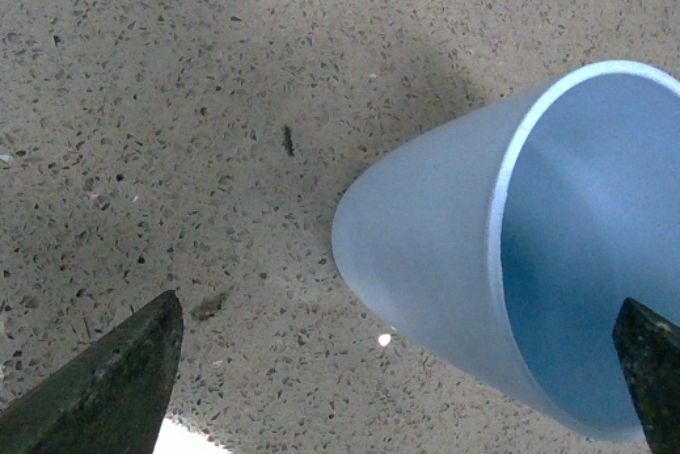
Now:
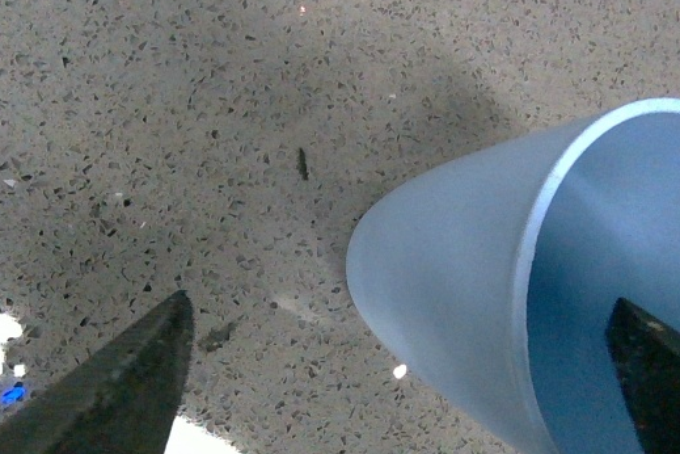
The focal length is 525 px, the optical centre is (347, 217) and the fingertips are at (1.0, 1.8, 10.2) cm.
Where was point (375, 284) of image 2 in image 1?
[359, 252]
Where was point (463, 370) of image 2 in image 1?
[448, 327]
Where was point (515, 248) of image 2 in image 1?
[486, 211]
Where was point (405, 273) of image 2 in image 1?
[387, 242]
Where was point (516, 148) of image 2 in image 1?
[484, 114]
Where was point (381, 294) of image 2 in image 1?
[367, 262]
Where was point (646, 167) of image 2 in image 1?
[606, 130]
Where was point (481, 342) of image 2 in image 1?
[462, 300]
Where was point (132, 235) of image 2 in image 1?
[126, 209]
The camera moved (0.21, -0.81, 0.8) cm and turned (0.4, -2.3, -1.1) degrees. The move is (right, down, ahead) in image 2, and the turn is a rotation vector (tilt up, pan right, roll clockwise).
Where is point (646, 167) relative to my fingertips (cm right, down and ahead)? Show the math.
In image 1: (606, 130)
Lens distortion: small
With the camera's turn undone = (606, 130) rotated by (-0.4, 2.3, 1.1) degrees = (634, 137)
Parallax in y = 137 - 167 = -30 px
Pixels from centre = 137 - 217 = -80 px
Depth = (focal length × move down - pixels from centre × move ahead) / parallax = (525 × (-0.81) - (-80) × 0.8) / (-30) = (-425.25 - (-64)) / (-30) = -361.25 / (-30) = 12.0 cm
Right of the camera = (x - centre x) × depth / focal length = (646 - 347) × 12.0 / 525 = 6.8 cm
Down from the camera = (y - centre y) × depth / focal length = (167 - 217) × 12.0 / 525 = -1.1 cm
Offset = (right, down, depth) - fingertips = (6.8, -1.1, 12.0) - (1.0, 1.8, 10.2) = (5.8, -2.9, 1.8) cm
Between the fingers? no
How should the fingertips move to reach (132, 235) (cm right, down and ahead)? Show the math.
In image 1: (126, 209)
Lens distortion: small
With the camera's turn undone = (126, 209) rotated by (-0.4, 2.3, 1.1) degrees = (151, 209)
Parallax in y = 209 - 235 = -26 px
Pixels from centre = 209 - 217 = -8 px
Depth = (focal length × move down - pixels from centre × move ahead) / parallax = (525 × (-0.81) - (-8) × 0.8) / (-26) = (-425.25 - (-6.4)) / (-26) = -418.85 / (-26) = 16.1 cm
Right of the camera = (x - centre x) × depth / focal length = (132 - 347) × 16.1 / 525 = -6.6 cm
Down from the camera = (y - centre y) × depth / focal length = (235 - 217) × 16.1 / 525 = 0.6 cm
Offset = (right, down, depth) - fingertips = (-6.6, 0.6, 16.1) - (1.0, 1.8, 10.2) = (-7.6, -1.2, 5.9) cm
Between the fingers? no
